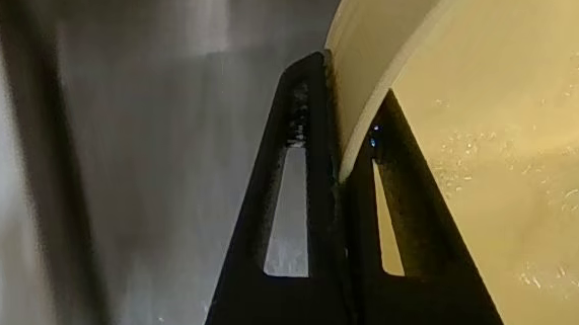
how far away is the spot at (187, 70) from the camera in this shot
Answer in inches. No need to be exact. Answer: 21
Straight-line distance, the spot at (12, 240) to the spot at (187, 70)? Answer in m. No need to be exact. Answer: 0.27
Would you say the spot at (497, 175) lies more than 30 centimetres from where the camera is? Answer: no
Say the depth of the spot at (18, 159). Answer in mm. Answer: 306
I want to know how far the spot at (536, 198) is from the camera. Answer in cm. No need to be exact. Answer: 18
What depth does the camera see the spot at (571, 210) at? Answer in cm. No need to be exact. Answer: 18
